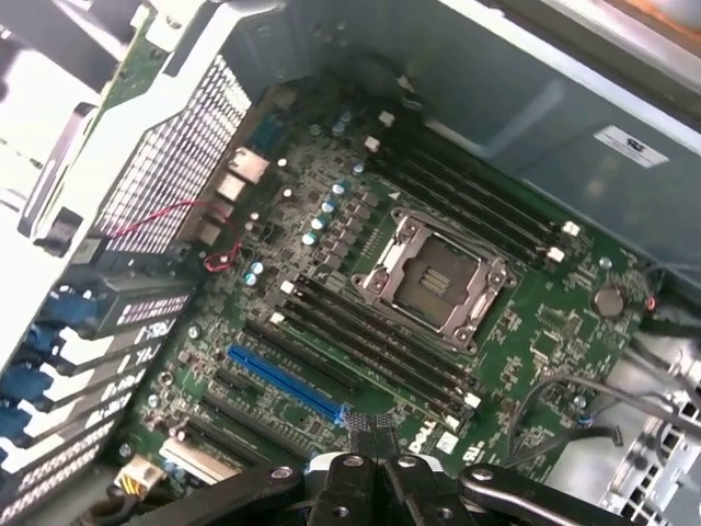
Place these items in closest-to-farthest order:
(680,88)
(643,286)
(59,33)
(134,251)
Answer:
(680,88) → (134,251) → (59,33) → (643,286)

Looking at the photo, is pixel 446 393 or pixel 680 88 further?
pixel 446 393

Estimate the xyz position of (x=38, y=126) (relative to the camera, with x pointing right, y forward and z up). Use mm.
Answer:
(-235, 323, 107)

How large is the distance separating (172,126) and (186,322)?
15.7 centimetres

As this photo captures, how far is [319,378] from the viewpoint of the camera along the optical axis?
0.313 m

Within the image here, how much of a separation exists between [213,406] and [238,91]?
21.1 cm

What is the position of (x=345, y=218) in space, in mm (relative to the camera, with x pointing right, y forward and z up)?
(-3, 313, 36)

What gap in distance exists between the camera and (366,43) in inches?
9.84

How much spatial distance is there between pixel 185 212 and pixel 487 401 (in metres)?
0.247

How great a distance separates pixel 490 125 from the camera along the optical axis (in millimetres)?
266

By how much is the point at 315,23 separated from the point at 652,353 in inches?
12.97

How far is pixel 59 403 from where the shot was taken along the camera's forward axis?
213 millimetres

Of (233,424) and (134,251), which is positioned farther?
(233,424)

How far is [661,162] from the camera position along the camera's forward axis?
0.649 ft

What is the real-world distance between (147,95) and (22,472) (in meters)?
0.197

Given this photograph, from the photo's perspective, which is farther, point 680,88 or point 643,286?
point 643,286

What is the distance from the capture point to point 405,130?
312 mm

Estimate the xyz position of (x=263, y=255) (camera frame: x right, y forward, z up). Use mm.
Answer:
(-63, 315, 9)

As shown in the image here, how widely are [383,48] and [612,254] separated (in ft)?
0.713

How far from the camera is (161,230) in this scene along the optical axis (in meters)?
0.261

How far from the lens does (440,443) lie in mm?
311

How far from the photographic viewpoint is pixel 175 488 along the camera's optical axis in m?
0.315

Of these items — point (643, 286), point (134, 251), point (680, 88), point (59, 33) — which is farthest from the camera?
point (643, 286)
